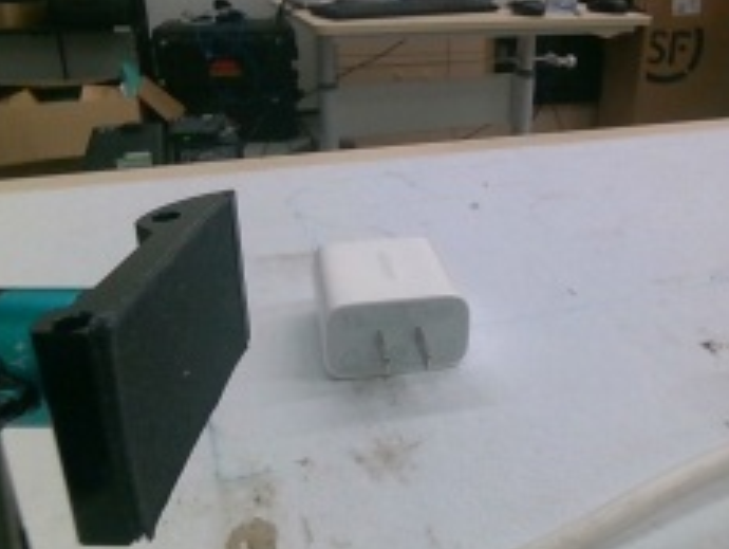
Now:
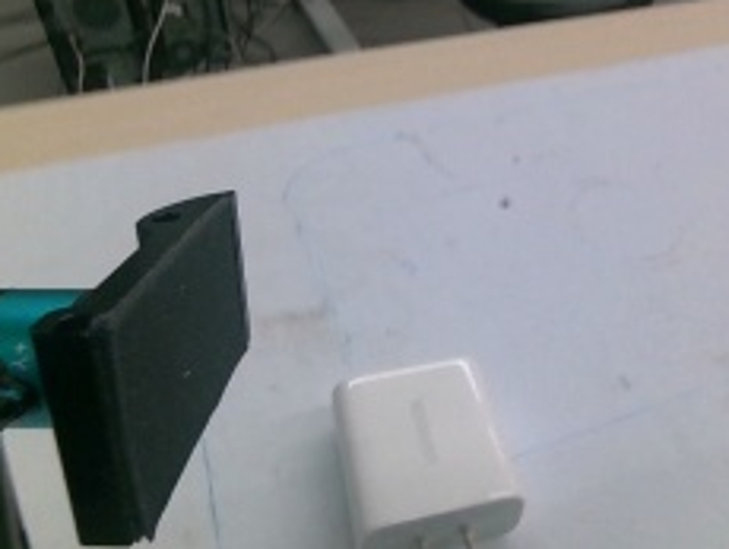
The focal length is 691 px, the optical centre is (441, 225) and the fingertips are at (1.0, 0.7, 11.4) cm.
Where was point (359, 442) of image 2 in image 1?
[332, 273]
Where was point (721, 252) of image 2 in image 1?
[661, 229]
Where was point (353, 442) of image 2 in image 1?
[326, 275]
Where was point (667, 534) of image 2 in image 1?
[604, 367]
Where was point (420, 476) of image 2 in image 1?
[380, 286]
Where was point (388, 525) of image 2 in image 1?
[349, 304]
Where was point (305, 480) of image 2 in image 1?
[285, 336]
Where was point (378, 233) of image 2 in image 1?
[364, 218]
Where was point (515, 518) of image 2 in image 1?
[463, 336]
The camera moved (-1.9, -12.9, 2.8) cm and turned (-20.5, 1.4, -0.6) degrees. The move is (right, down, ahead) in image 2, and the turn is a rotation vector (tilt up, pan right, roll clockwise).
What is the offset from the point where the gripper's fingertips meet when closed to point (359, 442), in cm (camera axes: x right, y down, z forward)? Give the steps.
In image 1: (332, 273)
Lens distortion: small
With the camera's turn undone = (332, 273) rotated by (20.5, -1.4, 0.6) degrees = (310, 18)
Parallax in y = 18 - 442 = -424 px
Pixels from centre = 18 - 225 = -207 px
Depth = (focal length * move down - pixels from centre * move ahead) / parallax = (691 * (-12.9) - (-207) * 2.8) / (-424) = (-8913.9 - (-579.6)) / (-424) = -8334.3 / (-424) = 19.7 cm
Right of the camera = (x - centre x) * depth / focal length = (359 - 441) * 19.7 / 691 = -2.3 cm
Down from the camera = (y - centre y) * depth / focal length = (442 - 225) * 19.7 / 691 = 6.2 cm
Offset = (right, down, depth) - fingertips = (-2.3, 6.2, 19.7) - (1.0, 0.7, 11.4) = (-3.3, 5.5, 8.3) cm
Between the fingers? no
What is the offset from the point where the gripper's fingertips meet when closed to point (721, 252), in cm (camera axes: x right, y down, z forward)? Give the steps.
In image 1: (661, 229)
Lens distortion: small
With the camera's turn undone = (661, 229) rotated by (20.5, -1.4, 0.6) degrees = (657, -25)
Parallax in y = -25 - 252 = -277 px
Pixels from centre = -25 - 225 = -250 px
Depth = (focal length * move down - pixels from centre * move ahead) / parallax = (691 * (-12.9) - (-250) * 2.8) / (-277) = (-8913.9 - (-700)) / (-277) = -8213.9 / (-277) = 29.7 cm
Right of the camera = (x - centre x) * depth / focal length = (721 - 441) * 29.7 / 691 = 12.0 cm
Down from the camera = (y - centre y) * depth / focal length = (252 - 225) * 29.7 / 691 = 1.2 cm
Offset = (right, down, depth) - fingertips = (12.0, 1.2, 29.7) - (1.0, 0.7, 11.4) = (11.0, 0.5, 18.3) cm
Between the fingers? no
